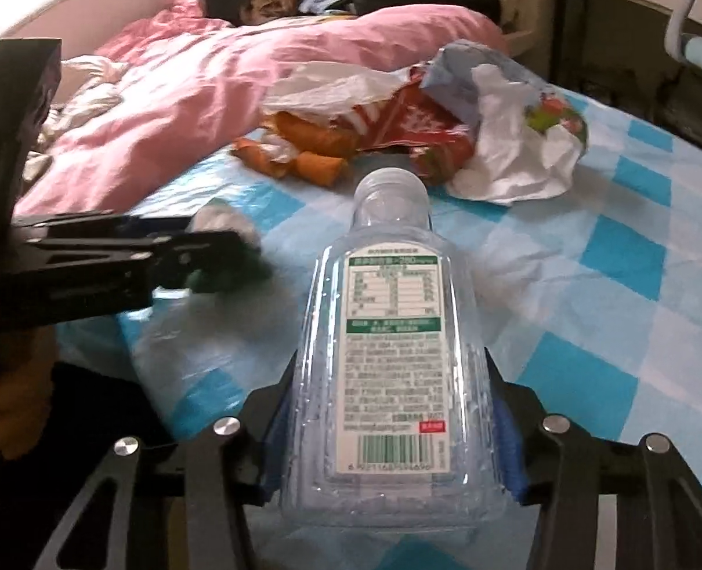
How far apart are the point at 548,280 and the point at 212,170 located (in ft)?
0.910

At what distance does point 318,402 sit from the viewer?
9.0cm

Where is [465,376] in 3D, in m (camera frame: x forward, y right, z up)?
(0.089, 0.030, -0.024)

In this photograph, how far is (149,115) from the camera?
1.051 feet

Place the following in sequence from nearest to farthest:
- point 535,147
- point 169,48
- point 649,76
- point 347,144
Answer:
point 535,147 → point 347,144 → point 169,48 → point 649,76

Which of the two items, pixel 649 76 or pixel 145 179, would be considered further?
pixel 649 76

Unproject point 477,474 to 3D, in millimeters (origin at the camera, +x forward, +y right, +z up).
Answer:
(73, 29, -46)

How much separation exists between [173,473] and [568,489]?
85 millimetres

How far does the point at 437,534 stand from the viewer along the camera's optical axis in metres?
0.104

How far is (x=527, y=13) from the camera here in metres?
0.672

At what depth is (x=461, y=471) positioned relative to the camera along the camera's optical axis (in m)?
0.073

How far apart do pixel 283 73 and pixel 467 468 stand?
0.418m

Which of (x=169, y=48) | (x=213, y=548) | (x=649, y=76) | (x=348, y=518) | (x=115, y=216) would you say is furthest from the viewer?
(x=649, y=76)

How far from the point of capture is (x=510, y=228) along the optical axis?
0.660 feet

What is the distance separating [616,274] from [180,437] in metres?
0.247

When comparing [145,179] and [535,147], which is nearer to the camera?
[535,147]

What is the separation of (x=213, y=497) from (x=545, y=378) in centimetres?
13.8

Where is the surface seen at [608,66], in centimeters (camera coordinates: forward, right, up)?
(94.9, 100.7, 88.0)

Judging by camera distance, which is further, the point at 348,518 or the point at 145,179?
the point at 145,179

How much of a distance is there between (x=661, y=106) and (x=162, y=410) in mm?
1515

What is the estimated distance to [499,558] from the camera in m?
0.093

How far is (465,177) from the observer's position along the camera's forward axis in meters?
0.227

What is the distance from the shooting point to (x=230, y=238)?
0.559 feet
